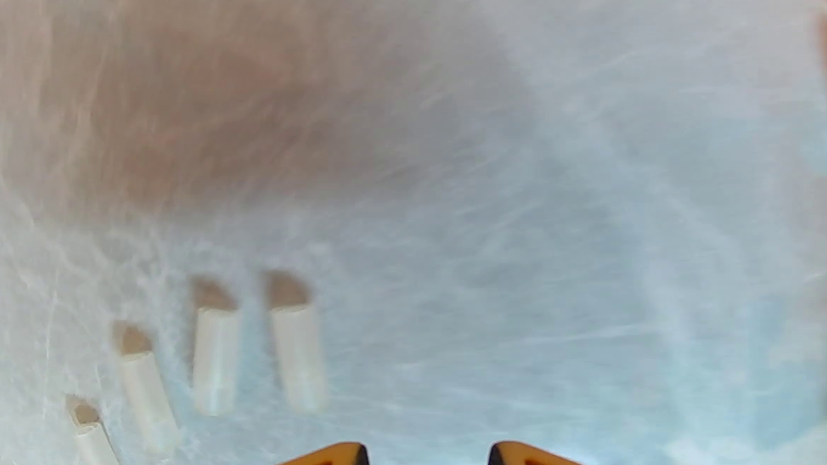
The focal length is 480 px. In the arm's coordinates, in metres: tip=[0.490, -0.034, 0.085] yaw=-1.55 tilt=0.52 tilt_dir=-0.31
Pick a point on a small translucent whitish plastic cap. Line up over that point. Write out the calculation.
Small translucent whitish plastic cap: at (294, 317)
Spot straight below the gripper: (353, 351)
Offset right in the image ≈ -0.021 m
Offset up in the image ≈ 0.012 m
Image right, in the arm's axes = (cos(yaw), sin(yaw)) = (cos(-1.55), sin(-1.55)) = (0.021, -1.000)
Image up, in the arm's axes = (-sin(yaw), cos(yaw)) = (1.000, 0.021)
Move = offset right × image right + offset up × image up = -0.021 × (0.021, -1.000) + 0.012 × (1.000, 0.021) = (0.012, 0.021) m
Goal = tip + move = (0.490, -0.034) + (0.012, 0.021) = (0.502, -0.013) m
Distance to move = √(0.012² + 0.021²) = 0.024 m
Lined up before moving (within 0.02 m)? 0.024 ≥ 0.02, so no
